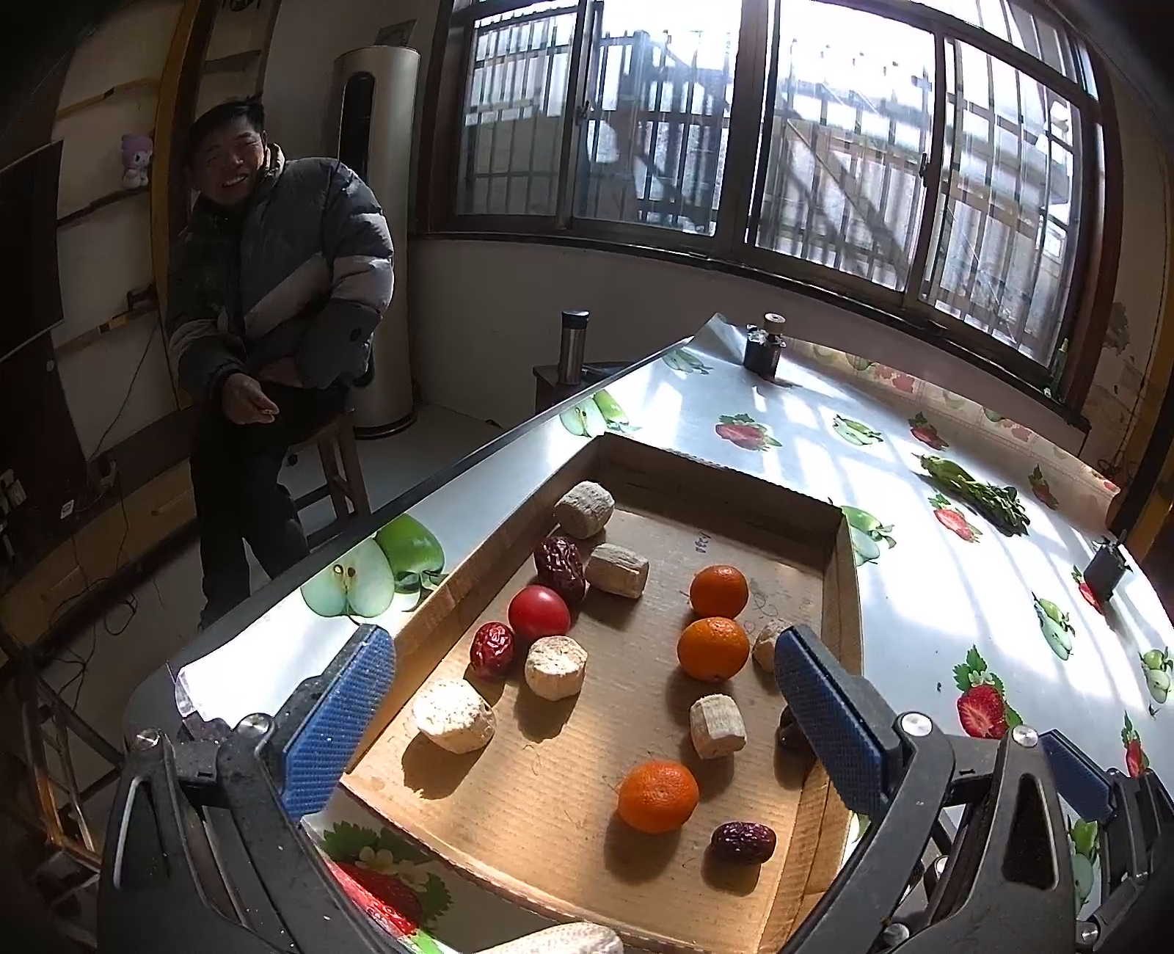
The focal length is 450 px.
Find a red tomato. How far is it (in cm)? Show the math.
Pixel: (540, 614)
Edge pixels: (508, 618), (566, 605)
Size in pixels = sqrt((566 - 508)**2 + (618 - 605)**2) = 59 px
Real size ~ 3.0 cm
Depth = focal length * real size / size in pixels = 450 * 3.0 / 59 = 22.9 cm
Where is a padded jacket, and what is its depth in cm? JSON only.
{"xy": [263, 279], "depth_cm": 63.8}
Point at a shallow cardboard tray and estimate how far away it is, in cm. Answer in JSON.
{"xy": [523, 813], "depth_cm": 15.1}
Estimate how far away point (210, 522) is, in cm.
66.8
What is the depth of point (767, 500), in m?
0.315
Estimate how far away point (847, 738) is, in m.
0.067
